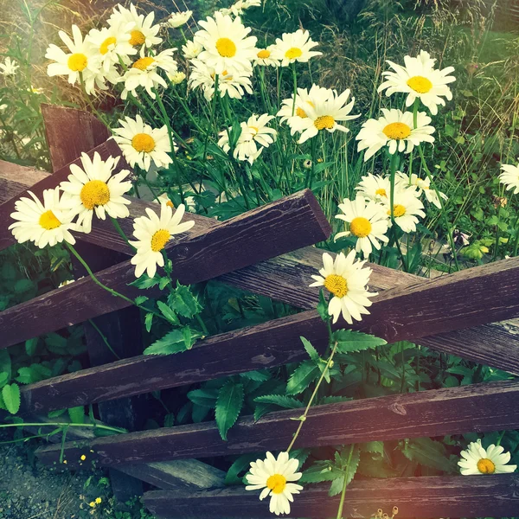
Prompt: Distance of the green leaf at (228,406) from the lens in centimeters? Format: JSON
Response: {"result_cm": 113.2}

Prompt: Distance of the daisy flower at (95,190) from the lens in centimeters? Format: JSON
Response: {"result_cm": 91.5}

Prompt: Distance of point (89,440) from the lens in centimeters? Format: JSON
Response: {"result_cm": 133.4}

